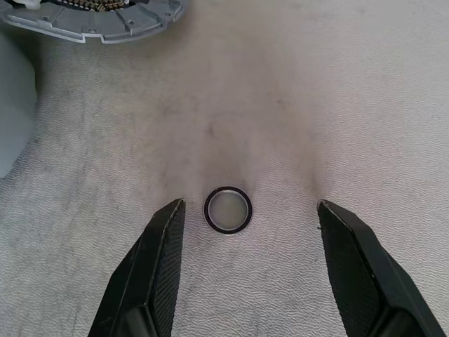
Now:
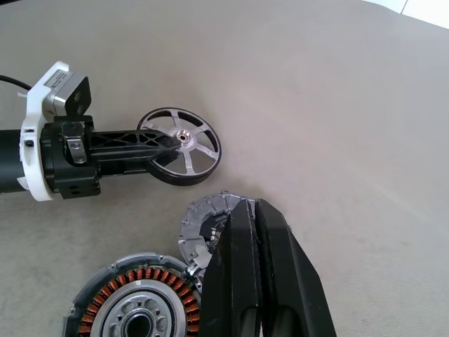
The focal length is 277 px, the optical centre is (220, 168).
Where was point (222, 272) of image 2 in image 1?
on the gripper
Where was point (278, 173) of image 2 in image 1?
out of view
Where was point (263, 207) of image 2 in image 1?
on the gripper
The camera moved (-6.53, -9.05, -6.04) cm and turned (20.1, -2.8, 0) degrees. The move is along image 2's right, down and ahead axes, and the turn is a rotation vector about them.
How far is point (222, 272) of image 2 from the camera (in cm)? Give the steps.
Match in image 1: it moves with the camera, so can't triangulate
Estimated depth ≈ 6.8 cm
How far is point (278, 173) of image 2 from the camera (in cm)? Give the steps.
Match in image 1: out of view, so can't triangulate
Estimated depth ≈ 27.7 cm
